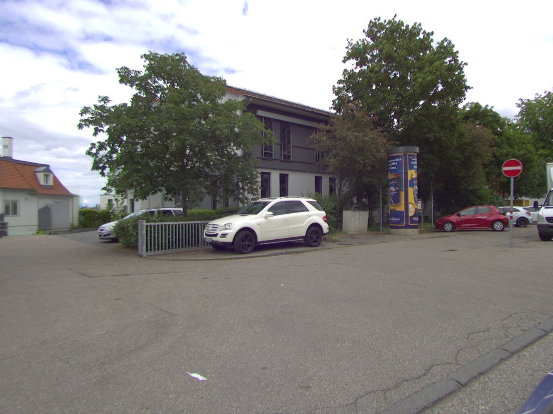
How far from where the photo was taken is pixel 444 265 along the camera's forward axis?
26.8 ft

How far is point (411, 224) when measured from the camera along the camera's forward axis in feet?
53.6

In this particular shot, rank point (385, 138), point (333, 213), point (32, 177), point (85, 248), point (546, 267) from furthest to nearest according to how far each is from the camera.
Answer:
point (32, 177) → point (333, 213) → point (385, 138) → point (85, 248) → point (546, 267)

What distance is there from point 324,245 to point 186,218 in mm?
5238

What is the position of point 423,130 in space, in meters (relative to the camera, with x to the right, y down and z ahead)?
(9.01, -4.50, 20.84)

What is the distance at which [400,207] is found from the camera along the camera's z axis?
54.1ft

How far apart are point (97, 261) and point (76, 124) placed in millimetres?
4139

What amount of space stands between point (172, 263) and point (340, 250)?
17.4 ft

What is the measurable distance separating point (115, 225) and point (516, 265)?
13.3m

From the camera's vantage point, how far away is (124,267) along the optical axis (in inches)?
361

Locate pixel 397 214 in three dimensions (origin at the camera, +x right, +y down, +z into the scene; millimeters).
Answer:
(5897, 326, 16579)

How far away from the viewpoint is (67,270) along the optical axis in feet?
29.3

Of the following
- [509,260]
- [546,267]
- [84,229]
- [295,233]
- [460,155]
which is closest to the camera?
[546,267]

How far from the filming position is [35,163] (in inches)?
1548

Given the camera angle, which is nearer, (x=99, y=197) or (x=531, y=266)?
(x=531, y=266)

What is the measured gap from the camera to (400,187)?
53.9ft

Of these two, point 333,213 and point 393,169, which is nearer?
point 393,169

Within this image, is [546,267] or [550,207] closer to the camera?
[546,267]

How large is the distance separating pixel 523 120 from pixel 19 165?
65.9m

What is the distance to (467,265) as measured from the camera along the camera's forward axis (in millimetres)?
8136

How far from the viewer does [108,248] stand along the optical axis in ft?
43.3

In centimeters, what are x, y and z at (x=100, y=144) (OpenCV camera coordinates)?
(-588, -203, 1157)

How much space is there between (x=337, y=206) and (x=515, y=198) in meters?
29.1
